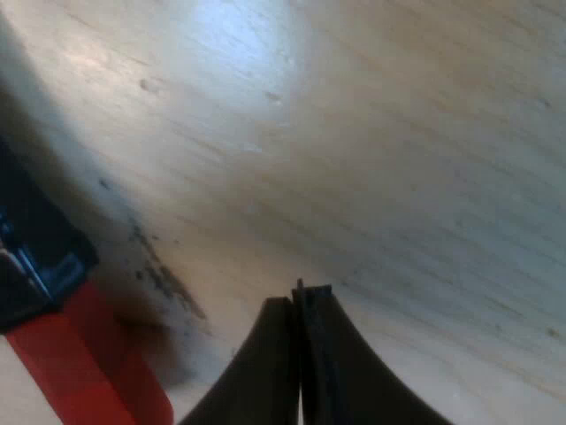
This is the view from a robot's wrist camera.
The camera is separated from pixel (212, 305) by 0.15 meters.
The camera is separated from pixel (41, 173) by 0.14 meters.
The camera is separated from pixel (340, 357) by 0.09 meters.
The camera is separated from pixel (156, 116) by 0.13 meters.
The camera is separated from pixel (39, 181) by 0.14 meters.
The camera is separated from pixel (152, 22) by 0.12 meters.
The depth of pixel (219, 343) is 0.16 meters.
